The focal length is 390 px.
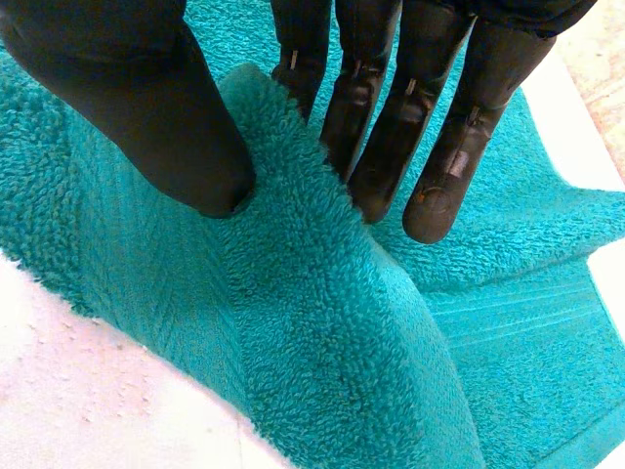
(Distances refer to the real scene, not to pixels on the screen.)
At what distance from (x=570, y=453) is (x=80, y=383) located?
230 millimetres

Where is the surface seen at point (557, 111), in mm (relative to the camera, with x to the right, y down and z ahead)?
(279, -134, 429)

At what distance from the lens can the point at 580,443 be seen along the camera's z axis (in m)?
0.204

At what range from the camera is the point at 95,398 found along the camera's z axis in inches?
4.00

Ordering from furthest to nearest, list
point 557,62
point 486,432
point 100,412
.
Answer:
1. point 557,62
2. point 486,432
3. point 100,412

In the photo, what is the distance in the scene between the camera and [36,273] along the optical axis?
10.4cm

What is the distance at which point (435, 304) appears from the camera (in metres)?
0.188

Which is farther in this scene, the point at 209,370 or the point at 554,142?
the point at 554,142

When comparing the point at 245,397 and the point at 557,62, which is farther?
the point at 557,62

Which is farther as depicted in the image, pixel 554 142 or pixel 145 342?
pixel 554 142

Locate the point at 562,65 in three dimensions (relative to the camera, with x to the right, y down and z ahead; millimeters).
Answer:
(357, -233, 535)

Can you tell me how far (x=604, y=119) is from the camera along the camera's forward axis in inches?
19.79

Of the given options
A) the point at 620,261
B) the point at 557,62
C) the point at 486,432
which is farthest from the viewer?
the point at 557,62

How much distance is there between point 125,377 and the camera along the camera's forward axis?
0.107 metres

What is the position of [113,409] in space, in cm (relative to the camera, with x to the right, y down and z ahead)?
(-5.3, 4.8, 10.3)

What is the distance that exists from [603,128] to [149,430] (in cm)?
61.9

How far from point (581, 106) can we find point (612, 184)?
4.89 inches

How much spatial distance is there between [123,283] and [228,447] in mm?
57

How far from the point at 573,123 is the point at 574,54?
0.164 metres

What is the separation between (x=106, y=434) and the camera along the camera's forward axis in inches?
3.93

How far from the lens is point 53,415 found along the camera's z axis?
0.096 meters

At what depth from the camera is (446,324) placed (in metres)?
0.186

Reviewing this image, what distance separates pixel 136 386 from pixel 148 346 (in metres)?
0.011
